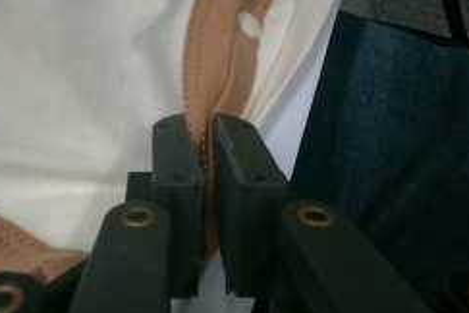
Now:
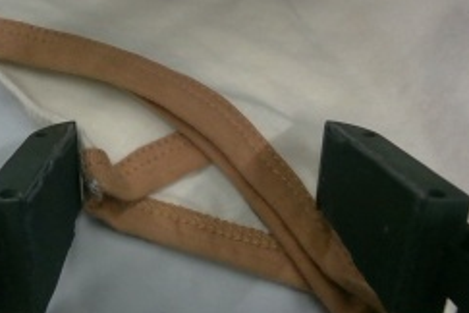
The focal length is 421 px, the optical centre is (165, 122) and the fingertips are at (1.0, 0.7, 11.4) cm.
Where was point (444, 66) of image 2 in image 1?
[83, 12]
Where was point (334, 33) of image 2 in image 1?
out of view
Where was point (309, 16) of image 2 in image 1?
out of view
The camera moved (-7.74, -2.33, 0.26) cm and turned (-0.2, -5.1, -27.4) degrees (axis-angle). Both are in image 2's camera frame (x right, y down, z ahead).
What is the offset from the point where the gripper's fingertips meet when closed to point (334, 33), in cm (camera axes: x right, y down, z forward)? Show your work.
Match in image 1: out of view, so can't triangulate
Depth ≈ 13.9 cm
Right of the camera = (x - centre x) · depth / focal length = (334 - 165) · 13.9 / 421 = 5.6 cm
Down from the camera = (y - centre y) · depth / focal length = (33 - 122) · 13.9 / 421 = -2.9 cm
Offset = (right, down, depth) - fingertips = (5.6, -2.9, 13.9) - (1.0, 0.7, 11.4) = (4.6, -3.6, 2.5) cm
Would closing now pinch that exact spot? no
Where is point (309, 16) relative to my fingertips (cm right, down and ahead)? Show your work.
Match in image 1: out of view, so can't triangulate
Depth ≈ 14.0 cm
Right of the camera = (x - centre x) · depth / focal length = (309 - 165) · 14.0 / 421 = 4.8 cm
Down from the camera = (y - centre y) · depth / focal length = (16 - 122) · 14.0 / 421 = -3.5 cm
Offset = (right, down, depth) - fingertips = (4.8, -3.5, 14.0) - (1.0, 0.7, 11.4) = (3.8, -4.2, 2.6) cm
Would closing now pinch that exact spot? no
